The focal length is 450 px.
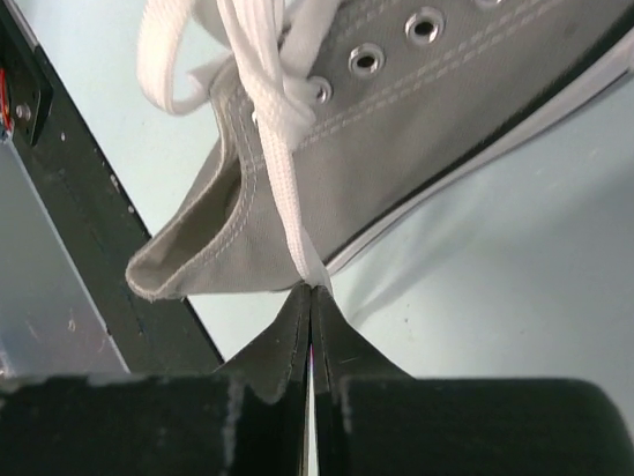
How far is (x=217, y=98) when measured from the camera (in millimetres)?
130

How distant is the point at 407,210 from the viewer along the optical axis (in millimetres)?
182

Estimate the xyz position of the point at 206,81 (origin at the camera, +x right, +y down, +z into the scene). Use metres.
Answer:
(-0.031, -0.044, 0.128)

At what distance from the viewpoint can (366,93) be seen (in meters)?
0.126

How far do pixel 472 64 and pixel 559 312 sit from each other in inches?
3.58

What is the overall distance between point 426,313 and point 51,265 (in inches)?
16.04

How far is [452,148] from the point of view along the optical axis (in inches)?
5.39

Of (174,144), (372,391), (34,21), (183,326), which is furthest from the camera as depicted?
(34,21)

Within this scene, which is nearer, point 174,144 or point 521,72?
point 521,72

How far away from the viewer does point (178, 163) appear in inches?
11.02

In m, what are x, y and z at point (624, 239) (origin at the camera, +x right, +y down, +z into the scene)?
(0.095, 0.001, 0.138)

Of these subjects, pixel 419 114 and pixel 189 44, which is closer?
pixel 419 114

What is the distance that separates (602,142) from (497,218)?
1.58 inches

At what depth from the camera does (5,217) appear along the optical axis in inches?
20.32

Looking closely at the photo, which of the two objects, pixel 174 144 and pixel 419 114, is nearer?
pixel 419 114

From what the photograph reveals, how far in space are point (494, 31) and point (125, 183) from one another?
0.284m

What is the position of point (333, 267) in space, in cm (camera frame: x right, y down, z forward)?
(0.7, 1.3, 19.3)

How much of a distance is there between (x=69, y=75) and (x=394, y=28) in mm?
325

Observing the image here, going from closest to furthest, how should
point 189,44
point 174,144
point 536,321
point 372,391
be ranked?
point 372,391 → point 536,321 → point 189,44 → point 174,144

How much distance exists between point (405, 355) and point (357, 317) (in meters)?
0.028

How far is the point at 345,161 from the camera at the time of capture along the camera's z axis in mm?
144

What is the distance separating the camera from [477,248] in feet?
0.555

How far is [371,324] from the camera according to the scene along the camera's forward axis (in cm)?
20.9
